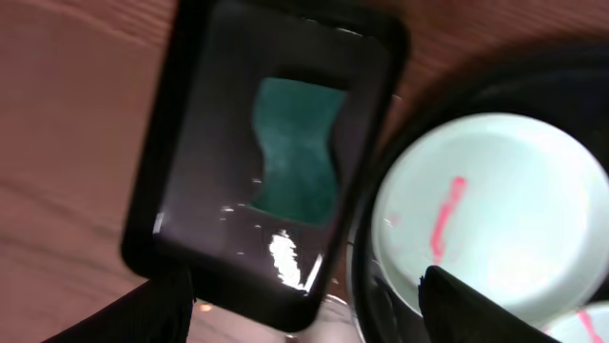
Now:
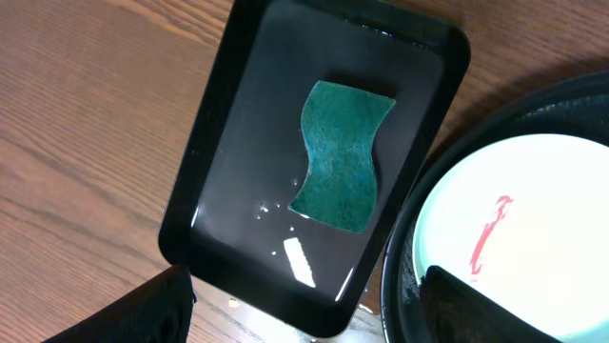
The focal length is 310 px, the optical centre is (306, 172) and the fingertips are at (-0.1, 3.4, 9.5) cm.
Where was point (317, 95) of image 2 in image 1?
[268, 92]
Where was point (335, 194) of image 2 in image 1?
[295, 190]
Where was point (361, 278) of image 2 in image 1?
[326, 269]
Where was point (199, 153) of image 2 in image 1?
[155, 160]
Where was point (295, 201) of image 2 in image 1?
[257, 200]
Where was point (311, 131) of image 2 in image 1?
[265, 129]
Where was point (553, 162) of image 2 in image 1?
[501, 140]
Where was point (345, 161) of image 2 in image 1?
[301, 156]
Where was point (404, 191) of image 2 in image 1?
[360, 182]
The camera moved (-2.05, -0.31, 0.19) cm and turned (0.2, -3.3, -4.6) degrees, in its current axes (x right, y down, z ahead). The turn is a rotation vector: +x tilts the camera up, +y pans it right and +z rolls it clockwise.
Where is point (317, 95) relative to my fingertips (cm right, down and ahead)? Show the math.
In image 1: (268, 92)
Lens distortion: small
Corrected for the turn = (268, 92) rotated by (-0.2, 3.3, 4.6) degrees = (292, 91)
Disparity in x = 292 - 317 = -25 px
Pixels from centre = 292 - 306 = -14 px
Depth = (focal length * move right - pixels from centre * move ahead) / disparity = (310 * (-2.05) - (-14) * 0.19) / (-25) = (-635.5 - (-2.66)) / (-25) = -632.84 / (-25) = 25.3 cm
Right of the camera = (x - centre x) * depth / focal length = (317 - 306) * 25.3 / 310 = 0.9 cm
Down from the camera = (y - centre y) * depth / focal length = (95 - 172) * 25.3 / 310 = -6.3 cm
Offset = (right, down, depth) - fingertips = (0.9, -6.3, 25.3) - (-0.1, 3.4, 9.5) = (1.0, -9.7, 15.8) cm
Between the fingers? no
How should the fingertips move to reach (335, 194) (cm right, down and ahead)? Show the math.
In image 1: (295, 190)
Lens distortion: small
Corrected for the turn = (295, 190) rotated by (-0.2, 3.3, 4.6) degrees = (311, 191)
Disparity in x = 311 - 335 = -24 px
Pixels from centre = 311 - 306 = 5 px
Depth = (focal length * move right - pixels from centre * move ahead) / disparity = (310 * (-2.05) - 5 * 0.19) / (-24) = (-635.5 - 0.95) / (-24) = -636.45 / (-24) = 26.5 cm
Right of the camera = (x - centre x) * depth / focal length = (335 - 306) * 26.5 / 310 = 2.5 cm
Down from the camera = (y - centre y) * depth / focal length = (194 - 172) * 26.5 / 310 = 1.9 cm
Offset = (right, down, depth) - fingertips = (2.5, 1.9, 26.5) - (-0.1, 3.4, 9.5) = (2.6, -1.5, 17.0) cm
Between the fingers? no
